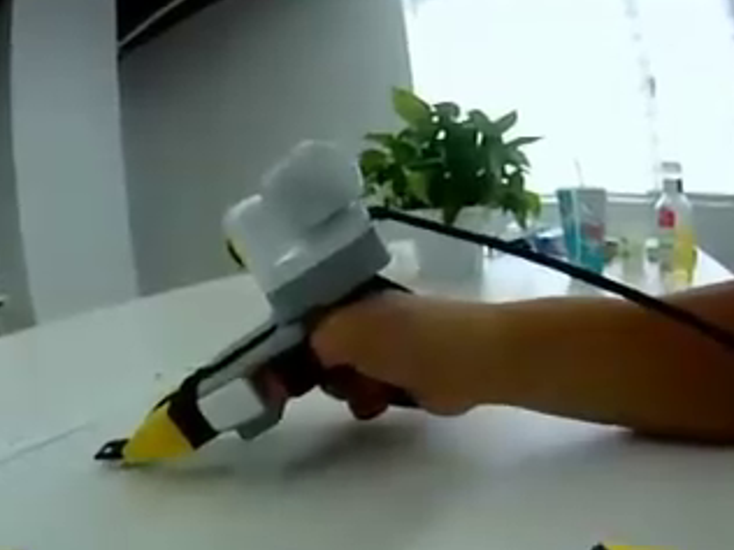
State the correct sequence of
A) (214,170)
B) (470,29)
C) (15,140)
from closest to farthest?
1. (15,140)
2. (470,29)
3. (214,170)

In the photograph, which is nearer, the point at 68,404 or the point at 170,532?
the point at 170,532

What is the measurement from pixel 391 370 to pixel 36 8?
2.887 metres

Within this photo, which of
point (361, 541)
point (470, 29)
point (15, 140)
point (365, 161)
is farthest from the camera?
point (470, 29)

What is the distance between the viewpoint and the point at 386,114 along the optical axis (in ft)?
8.184

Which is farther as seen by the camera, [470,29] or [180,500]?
[470,29]

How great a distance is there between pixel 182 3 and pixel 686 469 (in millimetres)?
3774

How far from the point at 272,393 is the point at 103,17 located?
3.032 m

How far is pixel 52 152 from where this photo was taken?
2.090 m

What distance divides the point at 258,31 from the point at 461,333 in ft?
10.042

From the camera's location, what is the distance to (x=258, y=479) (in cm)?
24.2

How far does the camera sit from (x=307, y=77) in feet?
8.770

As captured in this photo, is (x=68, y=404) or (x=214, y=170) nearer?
(x=68, y=404)

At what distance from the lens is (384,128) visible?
8.222 feet

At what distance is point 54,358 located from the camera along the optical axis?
0.526 m

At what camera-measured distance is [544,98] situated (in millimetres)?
2174

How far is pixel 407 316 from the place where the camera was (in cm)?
23.6

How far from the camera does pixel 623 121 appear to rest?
1.999 meters

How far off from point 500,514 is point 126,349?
1.620 feet

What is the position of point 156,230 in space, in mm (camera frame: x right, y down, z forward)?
(-1555, -357, 3439)

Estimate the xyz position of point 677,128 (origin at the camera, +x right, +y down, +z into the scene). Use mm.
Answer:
(1434, -702, 1867)

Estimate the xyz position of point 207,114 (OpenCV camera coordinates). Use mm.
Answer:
(-1029, -1097, 3058)

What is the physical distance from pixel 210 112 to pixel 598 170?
93.31 inches
